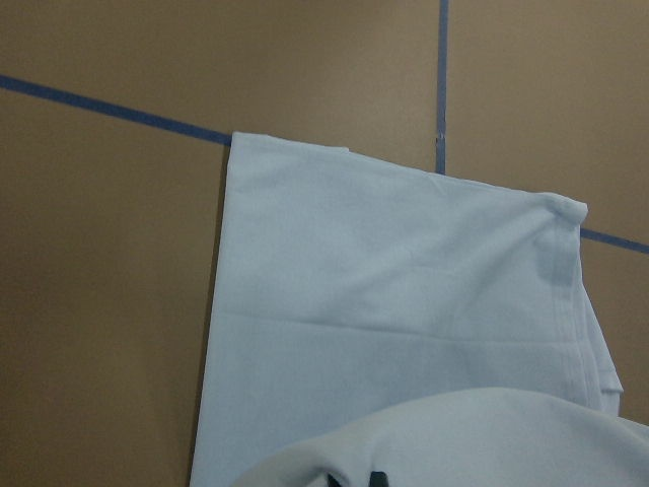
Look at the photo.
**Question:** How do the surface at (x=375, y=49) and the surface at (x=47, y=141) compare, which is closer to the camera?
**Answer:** The surface at (x=47, y=141).

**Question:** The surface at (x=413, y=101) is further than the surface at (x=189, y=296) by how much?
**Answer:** About 11.1 cm.

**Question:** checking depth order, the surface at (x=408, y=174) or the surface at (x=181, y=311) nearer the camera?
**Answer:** The surface at (x=181, y=311).

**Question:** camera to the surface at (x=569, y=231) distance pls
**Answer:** About 45.8 cm.

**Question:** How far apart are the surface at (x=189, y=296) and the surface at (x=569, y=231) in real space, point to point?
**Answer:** About 35.9 cm.

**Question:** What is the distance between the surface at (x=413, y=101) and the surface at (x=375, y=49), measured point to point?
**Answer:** About 6.2 cm.

